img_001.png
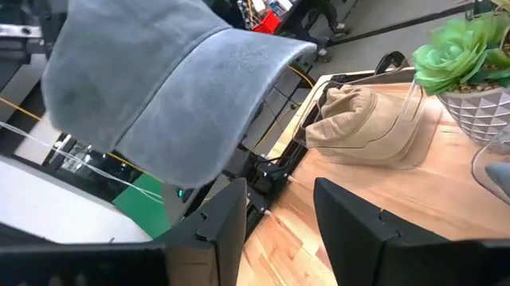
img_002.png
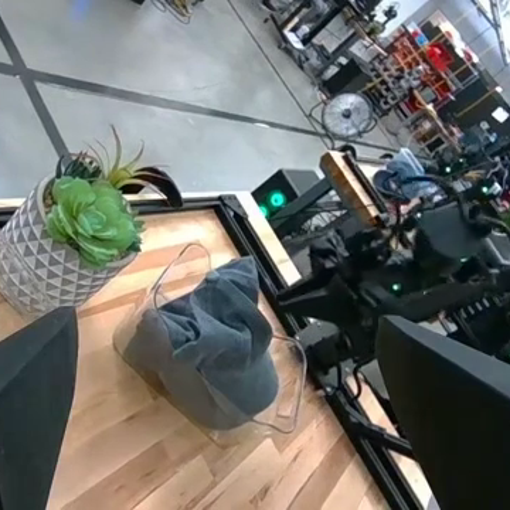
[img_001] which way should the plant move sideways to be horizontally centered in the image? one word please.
left
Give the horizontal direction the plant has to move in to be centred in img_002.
right
